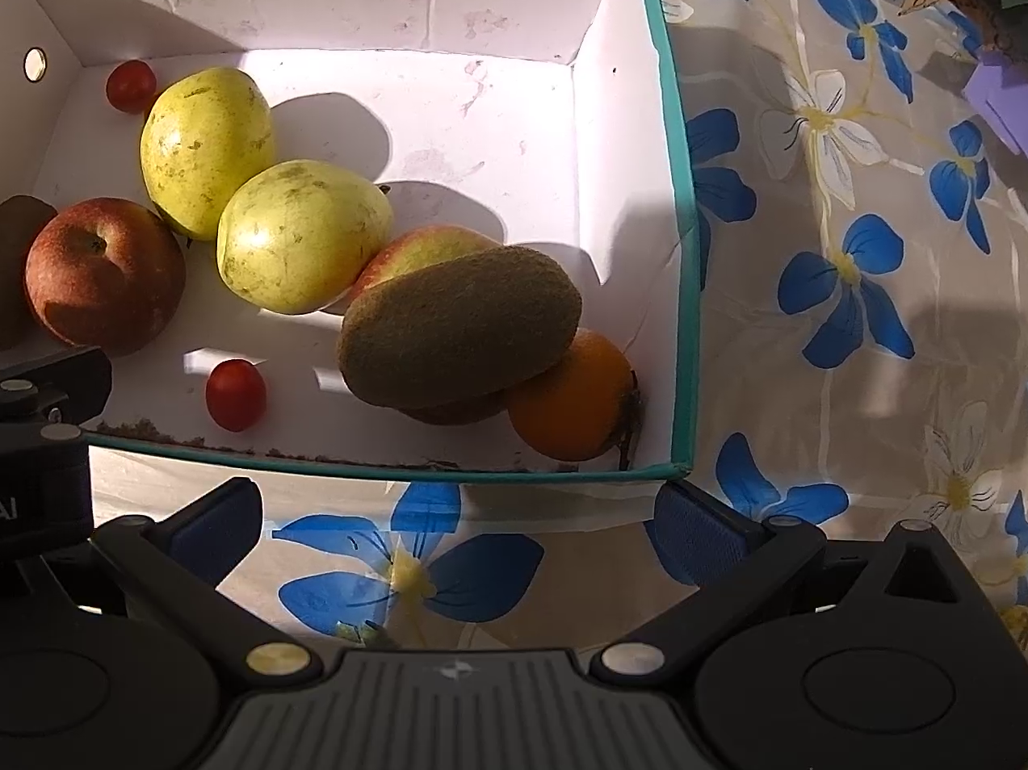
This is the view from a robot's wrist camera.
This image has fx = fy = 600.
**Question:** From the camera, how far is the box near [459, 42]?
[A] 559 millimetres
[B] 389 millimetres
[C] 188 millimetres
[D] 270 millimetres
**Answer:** D

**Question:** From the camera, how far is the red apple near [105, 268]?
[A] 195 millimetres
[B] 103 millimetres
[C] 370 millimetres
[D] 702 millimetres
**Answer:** A

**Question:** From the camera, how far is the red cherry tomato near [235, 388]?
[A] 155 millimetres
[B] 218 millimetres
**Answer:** B

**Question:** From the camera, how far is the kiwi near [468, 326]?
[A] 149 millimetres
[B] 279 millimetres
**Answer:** A

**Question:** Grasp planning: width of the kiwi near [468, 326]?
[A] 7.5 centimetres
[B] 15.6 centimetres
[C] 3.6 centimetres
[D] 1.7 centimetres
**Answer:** C

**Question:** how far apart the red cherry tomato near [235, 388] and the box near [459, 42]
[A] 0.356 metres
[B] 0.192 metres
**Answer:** B

